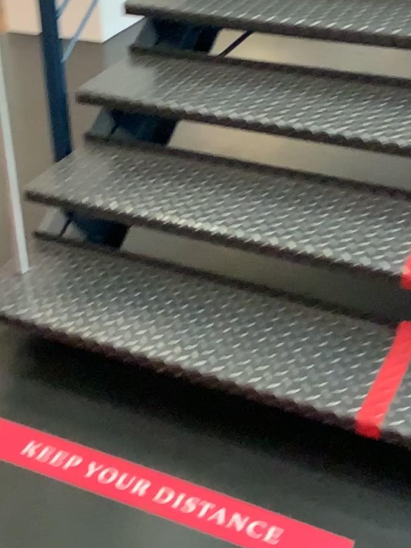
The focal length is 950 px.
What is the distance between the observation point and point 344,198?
2393 mm

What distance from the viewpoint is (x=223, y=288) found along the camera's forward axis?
2.38m

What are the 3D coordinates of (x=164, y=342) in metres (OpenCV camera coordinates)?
(-0.09, 0.15, 2.18)

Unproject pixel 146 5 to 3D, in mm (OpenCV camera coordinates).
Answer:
(-173, -791, 2734)

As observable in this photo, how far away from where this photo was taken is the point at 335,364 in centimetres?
209

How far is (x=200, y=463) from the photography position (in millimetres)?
2080

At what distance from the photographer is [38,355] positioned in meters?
2.42

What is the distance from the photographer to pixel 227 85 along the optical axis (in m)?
2.54

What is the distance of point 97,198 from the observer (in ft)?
7.68

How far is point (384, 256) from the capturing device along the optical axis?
7.00ft

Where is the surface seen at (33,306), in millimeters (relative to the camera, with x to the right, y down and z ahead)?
(-421, 78, 2351)

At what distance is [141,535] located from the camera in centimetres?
192
